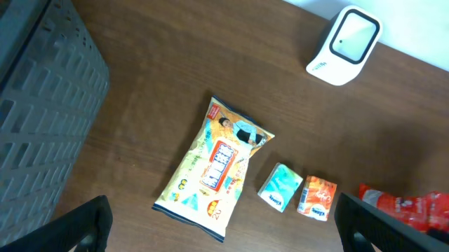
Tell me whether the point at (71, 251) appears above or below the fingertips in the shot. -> In the shot, the point at (71, 251) is below the fingertips.
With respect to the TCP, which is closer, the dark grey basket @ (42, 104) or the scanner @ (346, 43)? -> It's the dark grey basket that's closer.
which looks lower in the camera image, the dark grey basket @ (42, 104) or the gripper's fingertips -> In the camera image, the gripper's fingertips appear lower than the dark grey basket @ (42, 104).
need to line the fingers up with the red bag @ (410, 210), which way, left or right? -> Right, I think.
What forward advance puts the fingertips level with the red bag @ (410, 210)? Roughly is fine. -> About 8 inches, forward only.
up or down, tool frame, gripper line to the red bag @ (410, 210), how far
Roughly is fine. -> Target offset 9 inches down.
